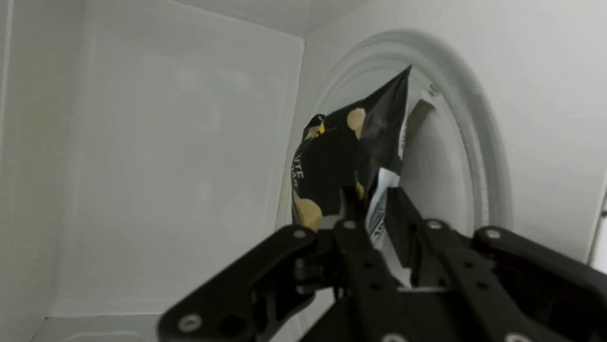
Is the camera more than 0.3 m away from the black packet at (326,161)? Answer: No.
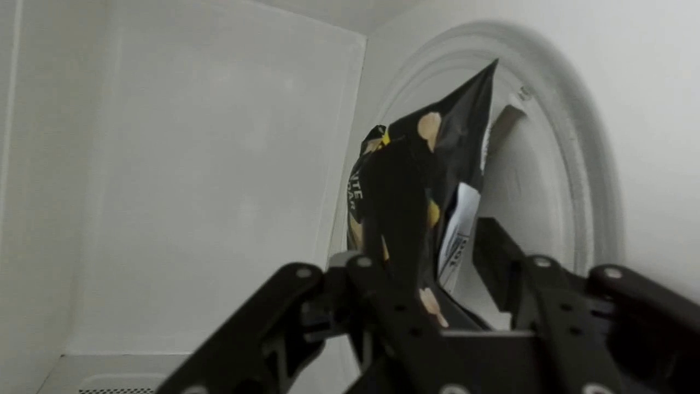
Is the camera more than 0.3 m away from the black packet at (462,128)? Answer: No.
